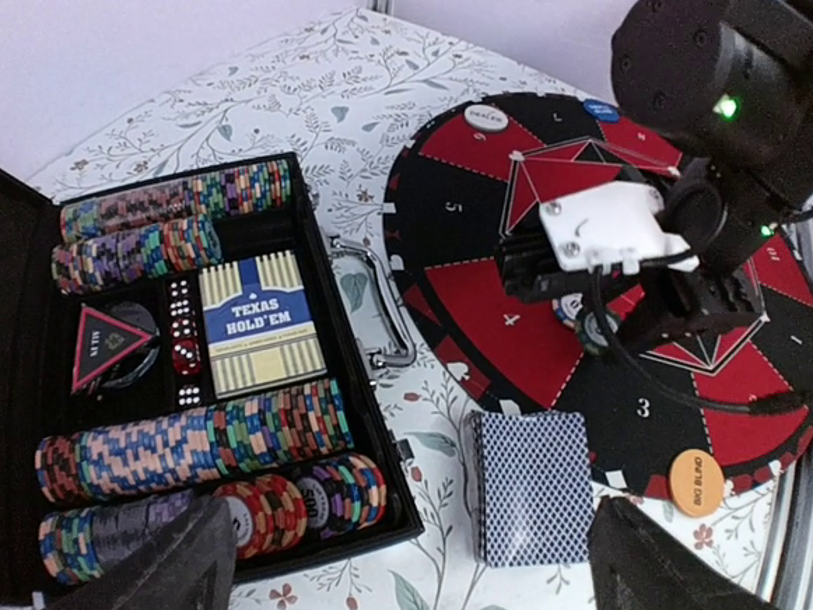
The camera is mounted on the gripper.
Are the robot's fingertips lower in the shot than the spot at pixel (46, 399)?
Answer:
Yes.
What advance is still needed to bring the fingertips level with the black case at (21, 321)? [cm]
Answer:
14.1 centimeters.
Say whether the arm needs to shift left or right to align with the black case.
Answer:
Left.
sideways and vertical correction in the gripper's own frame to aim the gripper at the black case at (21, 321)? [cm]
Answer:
Left by 25.2 centimeters; down by 3.5 centimeters.
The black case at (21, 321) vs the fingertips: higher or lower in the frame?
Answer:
Higher.
